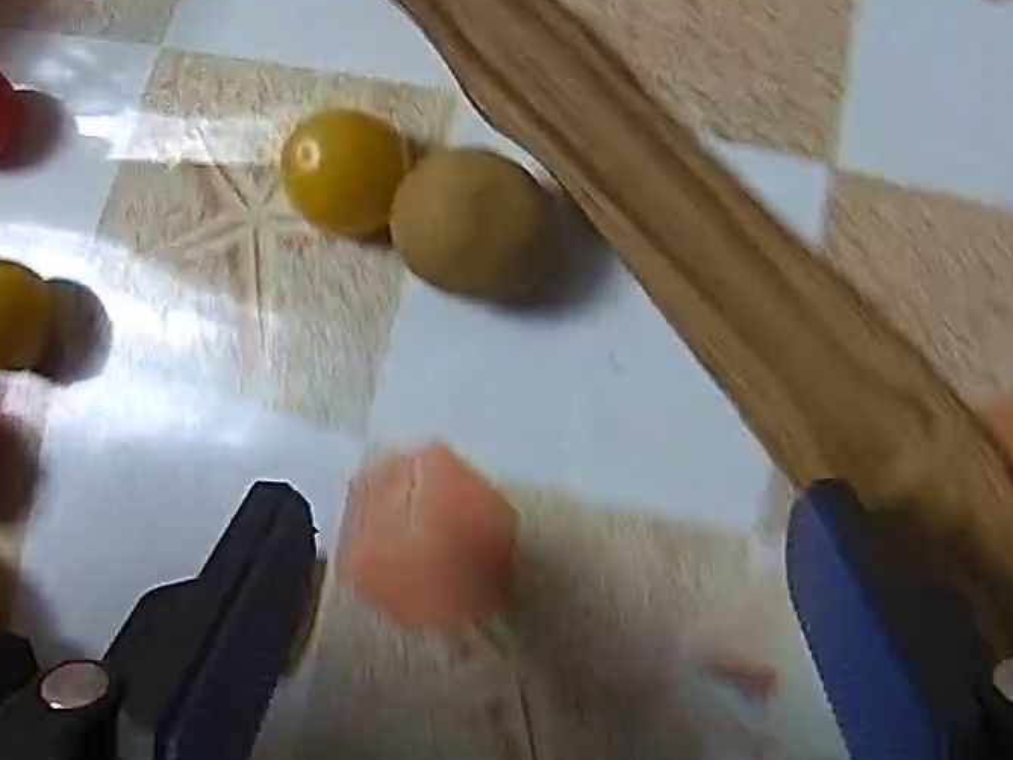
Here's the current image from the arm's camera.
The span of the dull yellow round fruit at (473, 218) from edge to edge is 2.6 centimetres.
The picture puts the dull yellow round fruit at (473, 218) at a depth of 13.8 centimetres.
